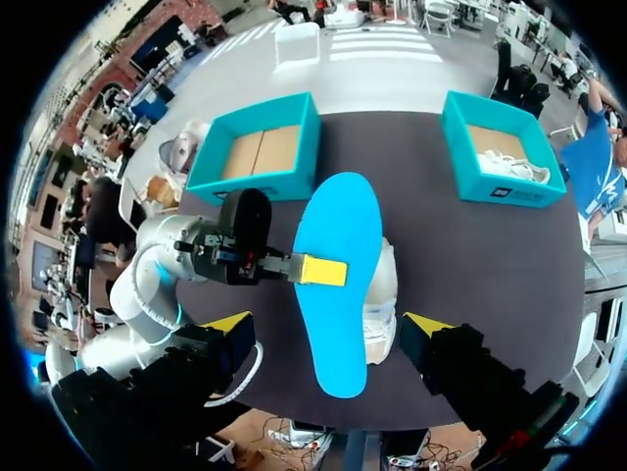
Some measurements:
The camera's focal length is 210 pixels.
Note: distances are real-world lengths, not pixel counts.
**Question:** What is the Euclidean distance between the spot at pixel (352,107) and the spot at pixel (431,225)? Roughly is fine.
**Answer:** 112 cm

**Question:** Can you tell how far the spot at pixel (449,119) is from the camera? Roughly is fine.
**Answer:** 45 cm

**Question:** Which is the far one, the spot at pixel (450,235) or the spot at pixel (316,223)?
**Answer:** the spot at pixel (450,235)

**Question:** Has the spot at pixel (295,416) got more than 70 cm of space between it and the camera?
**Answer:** nope

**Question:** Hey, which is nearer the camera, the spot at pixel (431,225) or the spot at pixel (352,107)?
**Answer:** the spot at pixel (431,225)

